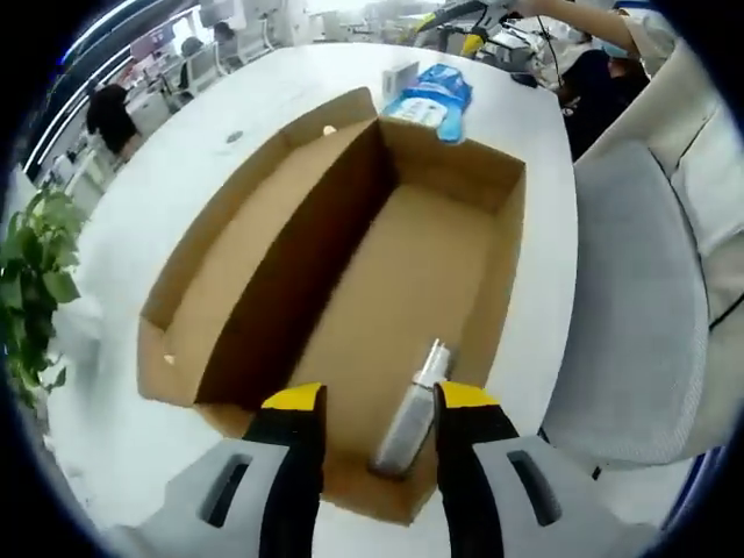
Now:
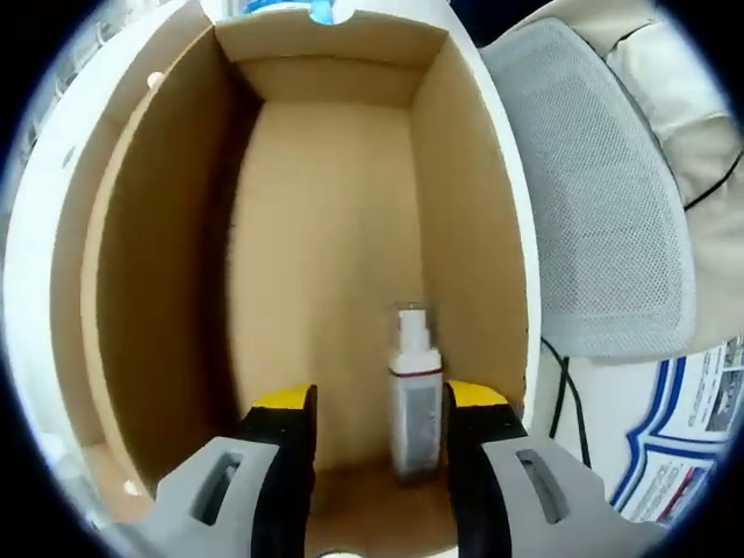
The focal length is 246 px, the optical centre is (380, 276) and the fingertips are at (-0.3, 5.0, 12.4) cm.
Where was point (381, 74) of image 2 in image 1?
[479, 186]
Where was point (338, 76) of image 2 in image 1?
[451, 180]
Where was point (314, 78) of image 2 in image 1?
[435, 176]
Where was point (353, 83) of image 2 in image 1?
[460, 187]
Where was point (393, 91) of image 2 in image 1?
[485, 200]
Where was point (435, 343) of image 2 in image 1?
[448, 374]
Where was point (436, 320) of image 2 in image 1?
[456, 359]
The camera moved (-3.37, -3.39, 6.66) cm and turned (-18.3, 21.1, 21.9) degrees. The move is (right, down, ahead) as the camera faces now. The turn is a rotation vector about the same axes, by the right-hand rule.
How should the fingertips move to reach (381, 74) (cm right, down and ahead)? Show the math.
In image 1: (479, 186)
Lens distortion: too large to triangulate
Depth by eye ≈ 13.8 cm
Right of the camera ≈ 0.1 cm
Down from the camera ≈ -15.1 cm
Offset = (right, down, depth) − fingertips = (0.1, -15.1, 13.8) − (-0.3, 5.0, 12.4) = (0.4, -20.1, 1.4) cm
Between the fingers? no
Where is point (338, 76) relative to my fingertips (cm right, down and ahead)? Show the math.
In image 1: (451, 180)
Lens distortion: too large to triangulate
Depth by eye ≈ 13.6 cm
Right of the camera ≈ -3.1 cm
Down from the camera ≈ -15.0 cm
Offset = (right, down, depth) − fingertips = (-3.1, -15.0, 13.6) − (-0.3, 5.0, 12.4) = (-2.8, -20.0, 1.2) cm
Between the fingers? no
